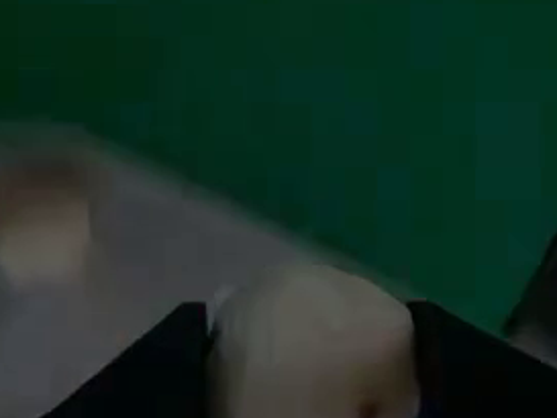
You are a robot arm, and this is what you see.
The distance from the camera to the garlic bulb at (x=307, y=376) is 9.4 cm.
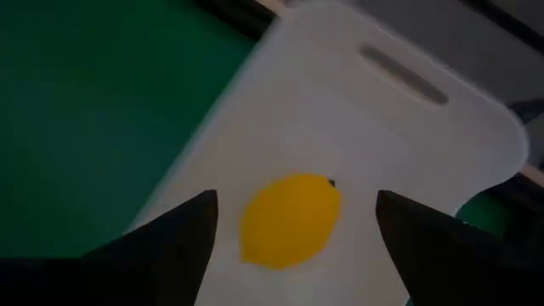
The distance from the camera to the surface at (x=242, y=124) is 21.0 cm.
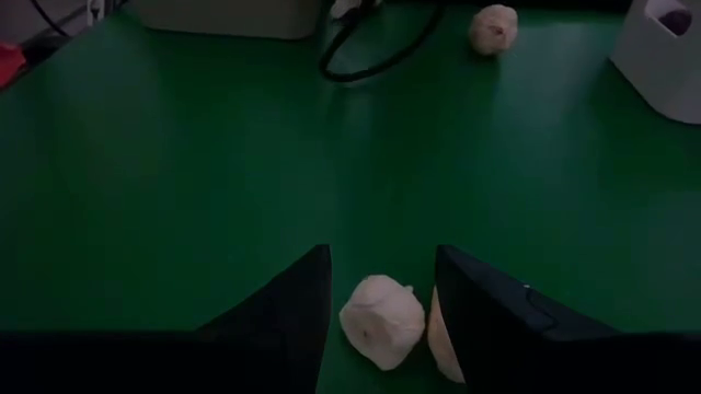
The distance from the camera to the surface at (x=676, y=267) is 19.0 cm.
